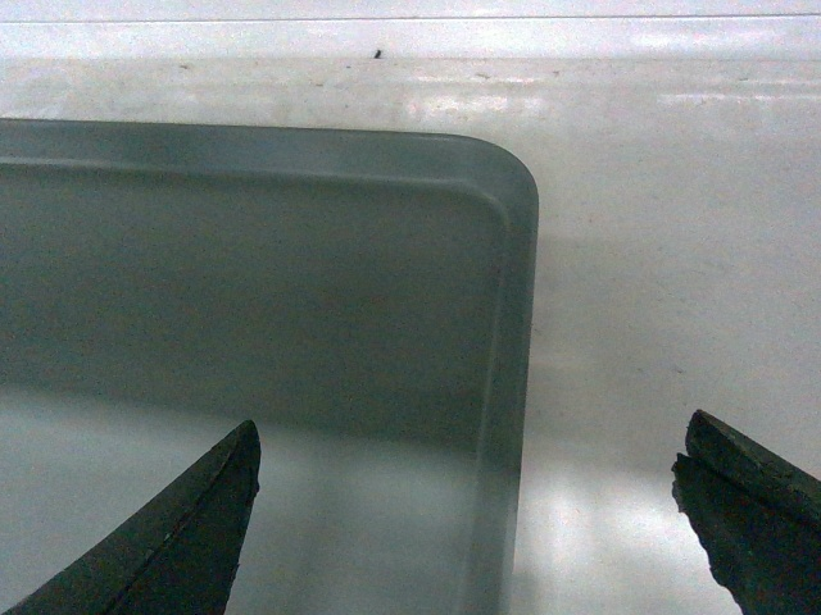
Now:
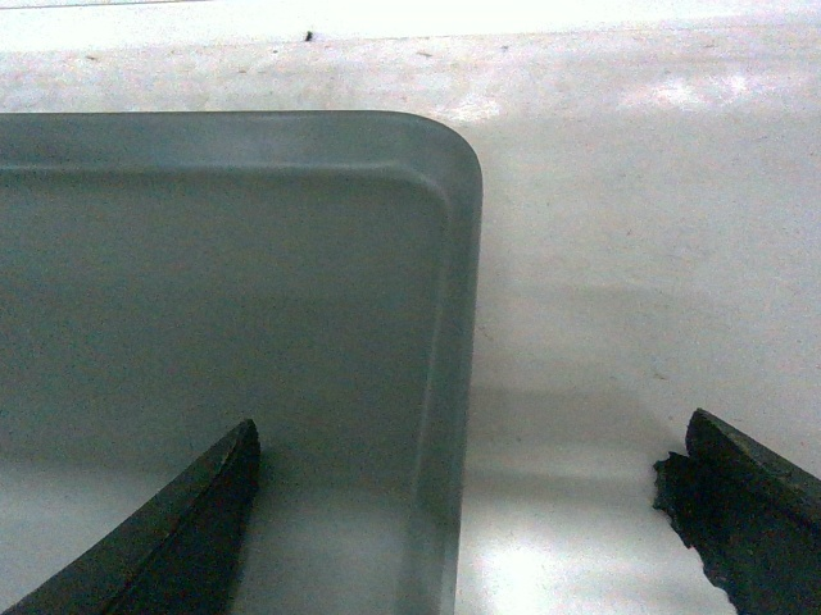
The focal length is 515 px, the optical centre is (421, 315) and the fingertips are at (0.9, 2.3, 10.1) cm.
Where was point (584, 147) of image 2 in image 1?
[623, 170]
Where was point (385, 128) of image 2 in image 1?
[454, 150]
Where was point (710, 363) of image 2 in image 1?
[722, 362]
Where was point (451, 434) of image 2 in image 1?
[509, 409]
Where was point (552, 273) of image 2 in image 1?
[592, 281]
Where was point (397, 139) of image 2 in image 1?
[464, 160]
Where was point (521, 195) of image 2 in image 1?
[567, 211]
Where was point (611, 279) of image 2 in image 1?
[642, 288]
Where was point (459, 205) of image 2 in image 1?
[518, 220]
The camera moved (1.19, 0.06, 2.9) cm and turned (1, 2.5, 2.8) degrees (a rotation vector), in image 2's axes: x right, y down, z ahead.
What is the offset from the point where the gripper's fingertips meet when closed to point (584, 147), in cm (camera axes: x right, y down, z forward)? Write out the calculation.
Same point in image 1: (623, 170)
Lens distortion: small
Corrected for the turn = (623, 170) rotated by (-1, -2.5, -2.8) degrees = (590, 173)
Shift in y = 173 − 147 = 26 px
Pixels from centre = 173 − 315 = -142 px
Depth = (focal length × move down − pixels from centre × move ahead) / shift = (515 × 0.06 − (-142) × 2.9) / 26 = (30.9 − (-411.8)) / 26 = 442.7 / 26 = 17.0 cm
Right of the camera = (x − centre x) × depth / focal length = (584 − 421) × 17.0 / 515 = 5.4 cm
Down from the camera = (y − centre y) × depth / focal length = (147 − 315) × 17.0 / 515 = -5.5 cm
Offset = (right, down, depth) − fingertips = (5.4, -5.5, 17.0) − (0.9, 2.3, 10.1) = (4.5, -7.8, 6.9) cm
Between the fingers? no
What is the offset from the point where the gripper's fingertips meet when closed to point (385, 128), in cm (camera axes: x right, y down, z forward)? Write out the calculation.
Same point in image 1: (454, 150)
Lens distortion: small
Corrected for the turn = (454, 150) rotated by (-1, -2.5, -2.8) degrees = (424, 159)
Shift in x = 424 − 385 = 39 px
Pixels from centre = 424 − 421 = 3 px
Depth = (focal length × move right − pixels from centre × move ahead) / shift = (515 × 1.19 − 3 × 2.9) / 39 = (612.85 − 8.7) / 39 = 604.15 / 39 = 15.5 cm
Right of the camera = (x − centre x) × depth / focal length = (385 − 421) × 15.5 / 515 = -1.1 cm
Down from the camera = (y − centre y) × depth / focal length = (128 − 315) × 15.5 / 515 = -5.6 cm
Offset = (right, down, depth) − fingertips = (-1.1, -5.6, 15.5) − (0.9, 2.3, 10.1) = (-2.0, -7.9, 5.4) cm
Between the fingers? no
